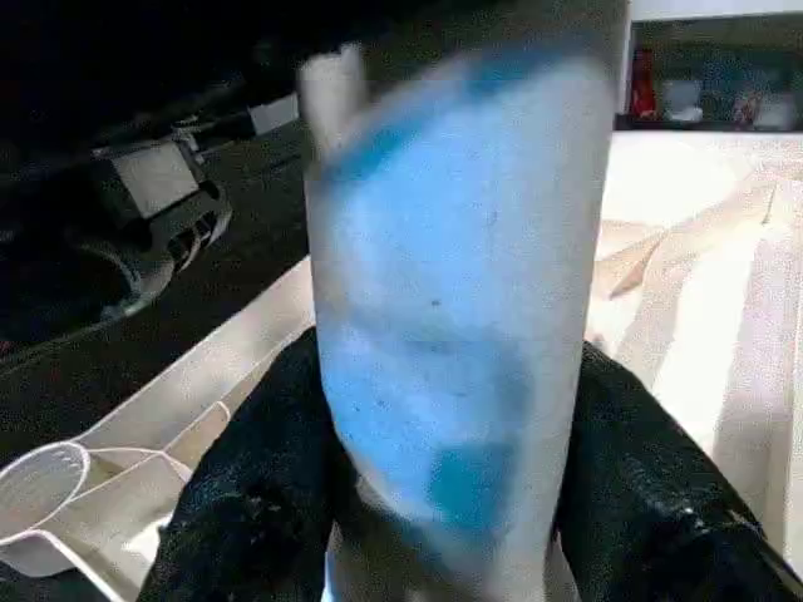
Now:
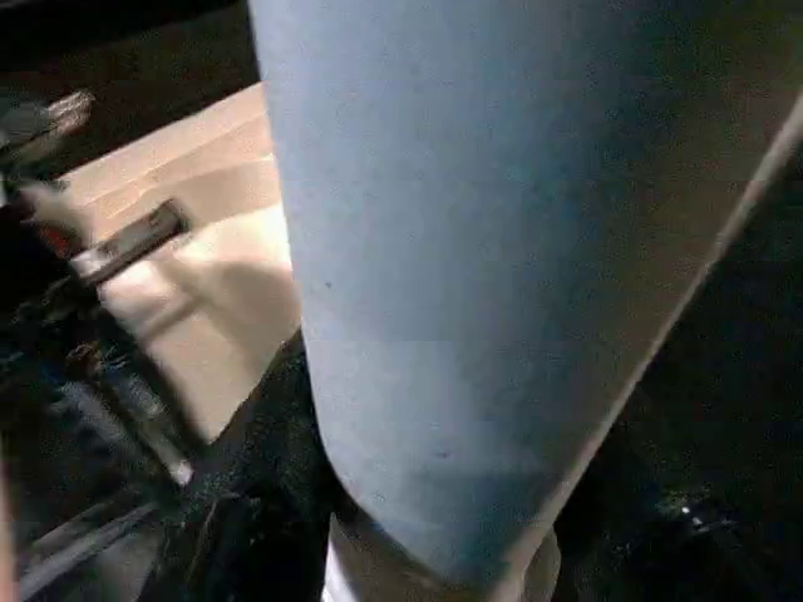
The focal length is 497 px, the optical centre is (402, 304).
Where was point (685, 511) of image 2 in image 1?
on the gripper
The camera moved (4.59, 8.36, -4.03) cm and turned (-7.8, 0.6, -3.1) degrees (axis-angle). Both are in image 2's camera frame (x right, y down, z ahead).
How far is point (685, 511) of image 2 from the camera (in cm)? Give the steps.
In image 1: it moves with the camera, so can't triangulate
Estimated depth: about 6.5 cm
